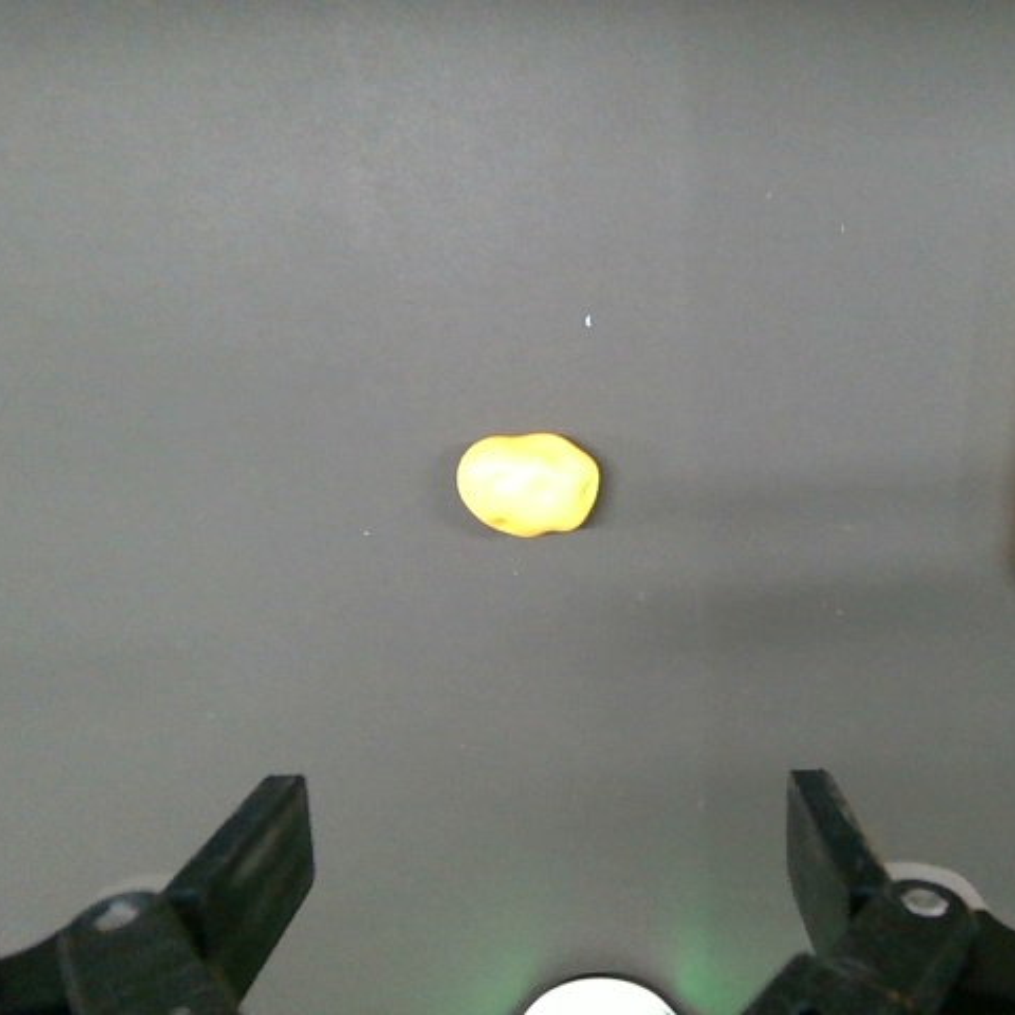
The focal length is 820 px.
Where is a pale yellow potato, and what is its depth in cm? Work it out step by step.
Pixel: (527, 485)
Edge pixels: (457, 485), (597, 485)
Size in the image = 597 − 457 = 140 px
True size ≈ 9.2 cm
Depth = focal length × true size ÷ size in the image = 820 × 9.2 ÷ 140 = 53.9 cm
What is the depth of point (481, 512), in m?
0.544
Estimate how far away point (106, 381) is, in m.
0.564
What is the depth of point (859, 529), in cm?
59.3
